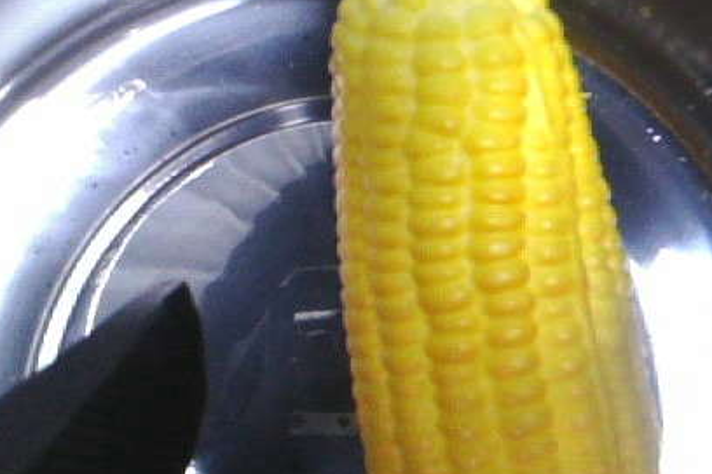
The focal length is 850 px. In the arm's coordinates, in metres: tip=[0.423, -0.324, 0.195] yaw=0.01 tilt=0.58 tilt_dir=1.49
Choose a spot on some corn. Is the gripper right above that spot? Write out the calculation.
Corn: at (510, 426)
Where the gripper would land: (470, 324)
Gap right in the image ≈ 0.004 m
Gap up in the image ≈ -0.012 m
Image right, in the arm's axes = (cos(yaw), sin(yaw)) = (cos(0.01), sin(0.01)) = (1.000, 0.010)
Image up, in the arm's axes = (-sin(yaw), cos(yaw)) = (-0.010, 1.000)
Move = gap right × image right + gap up × image up = 0.004 × (1.000, 0.010) + (-0.012) × (-0.010, 1.000) = (0.004, -0.012) m
Target = tip + move = (0.423, -0.324) + (0.004, -0.012) = (0.427, -0.336) m
Distance to move = √(0.004² + (-0.012)²) = 0.013 m
Lined up (within 0.02 m)? 0.013 < 0.02, so yes
